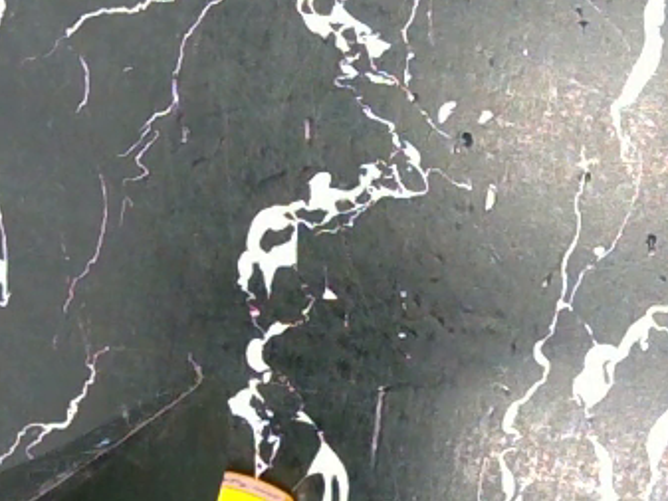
the spot at pixel (647, 161) depth value (inches): 9.8
the spot at pixel (605, 282) depth (inches): 9.9
camera-to-spot at pixel (175, 80) distance (inches): 10.4
dist the spot at pixel (647, 161) to the spot at pixel (613, 167) (inches): 0.4
the spot at pixel (659, 365) camera depth (inches): 9.9
